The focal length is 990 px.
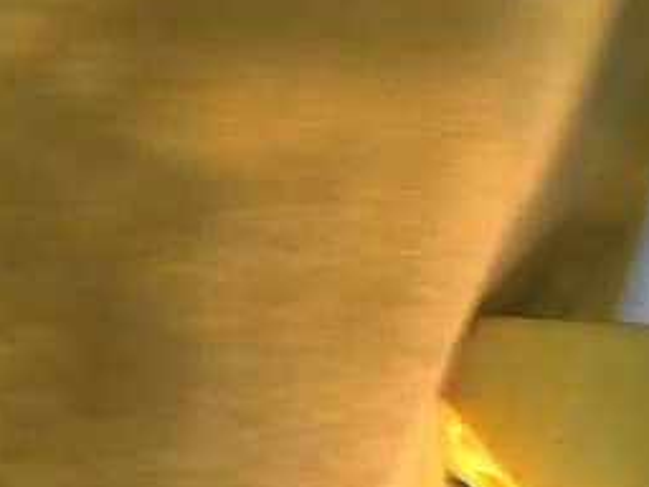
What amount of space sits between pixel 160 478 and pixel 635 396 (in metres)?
0.111

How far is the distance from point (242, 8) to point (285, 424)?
0.144 feet

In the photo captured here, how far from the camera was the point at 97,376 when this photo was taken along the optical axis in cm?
8.7

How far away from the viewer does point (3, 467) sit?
0.261 ft

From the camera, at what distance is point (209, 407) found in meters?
0.099

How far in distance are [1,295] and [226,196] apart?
0.026 metres

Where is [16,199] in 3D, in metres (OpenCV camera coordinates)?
(-0.025, -0.004, 0.078)

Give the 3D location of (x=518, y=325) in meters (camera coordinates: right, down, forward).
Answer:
(0.032, 0.014, 0.168)

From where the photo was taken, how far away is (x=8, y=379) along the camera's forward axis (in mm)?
79

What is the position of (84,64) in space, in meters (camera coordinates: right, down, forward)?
(-0.020, -0.014, 0.081)

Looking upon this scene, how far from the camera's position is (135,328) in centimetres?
9.0

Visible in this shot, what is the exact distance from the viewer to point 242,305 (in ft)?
0.328

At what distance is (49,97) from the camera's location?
0.079 m

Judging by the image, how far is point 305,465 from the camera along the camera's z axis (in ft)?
0.368

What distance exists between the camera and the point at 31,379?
8.1 centimetres

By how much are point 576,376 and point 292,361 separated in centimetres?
8.2
